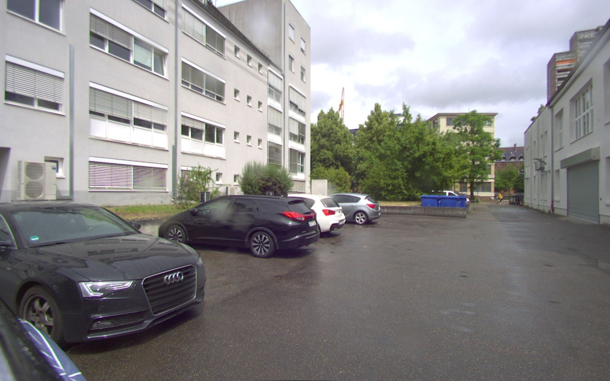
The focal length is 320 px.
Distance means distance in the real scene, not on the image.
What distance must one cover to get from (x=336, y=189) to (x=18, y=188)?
2333cm

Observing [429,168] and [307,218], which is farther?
[429,168]

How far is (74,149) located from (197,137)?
1122 centimetres

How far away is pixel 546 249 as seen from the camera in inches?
347

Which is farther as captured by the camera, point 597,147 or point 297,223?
point 597,147

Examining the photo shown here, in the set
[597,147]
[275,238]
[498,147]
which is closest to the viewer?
[275,238]

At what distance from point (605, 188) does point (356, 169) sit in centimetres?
3002

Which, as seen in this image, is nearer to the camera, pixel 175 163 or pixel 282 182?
pixel 175 163

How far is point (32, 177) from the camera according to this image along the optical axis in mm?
10996

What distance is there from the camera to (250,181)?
18.1m

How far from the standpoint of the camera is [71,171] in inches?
494

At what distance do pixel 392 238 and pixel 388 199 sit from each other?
17.6 meters

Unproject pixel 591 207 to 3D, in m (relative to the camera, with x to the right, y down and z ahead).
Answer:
(15.62, 0.96, 17.00)

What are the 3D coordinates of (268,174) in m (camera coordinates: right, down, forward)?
(-1.85, -0.87, 18.46)

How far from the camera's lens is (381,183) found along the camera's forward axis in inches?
1082

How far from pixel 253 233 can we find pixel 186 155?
12594 millimetres

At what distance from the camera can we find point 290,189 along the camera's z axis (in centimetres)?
1962

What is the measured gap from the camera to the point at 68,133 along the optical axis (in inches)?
494

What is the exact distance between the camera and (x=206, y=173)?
55.0 ft

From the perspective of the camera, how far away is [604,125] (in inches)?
594

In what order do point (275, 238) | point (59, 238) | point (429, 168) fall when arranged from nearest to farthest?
point (59, 238) < point (275, 238) < point (429, 168)

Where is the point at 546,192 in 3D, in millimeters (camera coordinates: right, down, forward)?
(21337, 298, 27436)

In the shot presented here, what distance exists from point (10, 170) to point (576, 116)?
29.4 meters
